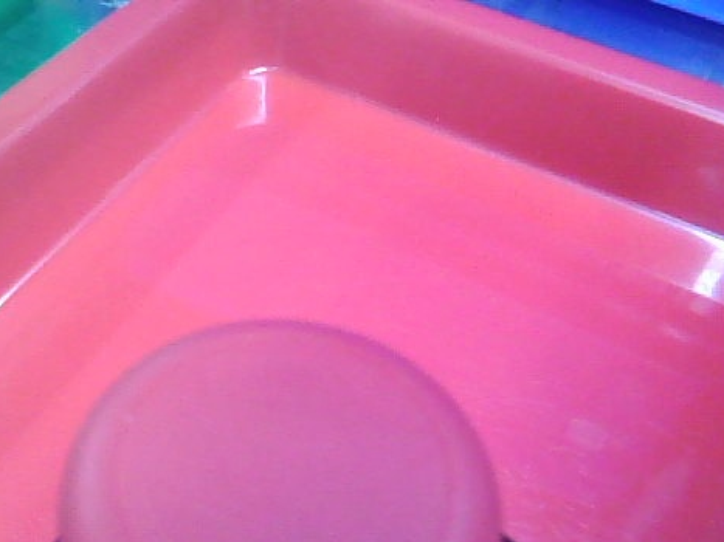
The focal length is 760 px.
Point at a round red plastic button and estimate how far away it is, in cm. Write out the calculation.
Position in the image: (279, 511)
Edges: (59, 523), (499, 523)
Size in the image = 499 − 59 = 440 px
True size ≈ 4.1 cm
Depth = focal length × true size / size in the image = 760 × 4.1 / 440 = 7.1 cm
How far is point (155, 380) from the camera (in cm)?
7.9
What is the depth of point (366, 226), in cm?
21.2
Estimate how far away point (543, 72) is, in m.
0.205
